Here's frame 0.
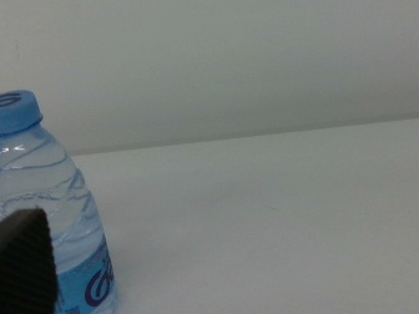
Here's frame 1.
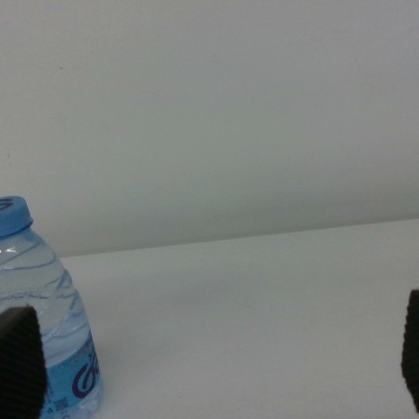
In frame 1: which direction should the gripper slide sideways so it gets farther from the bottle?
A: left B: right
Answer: B
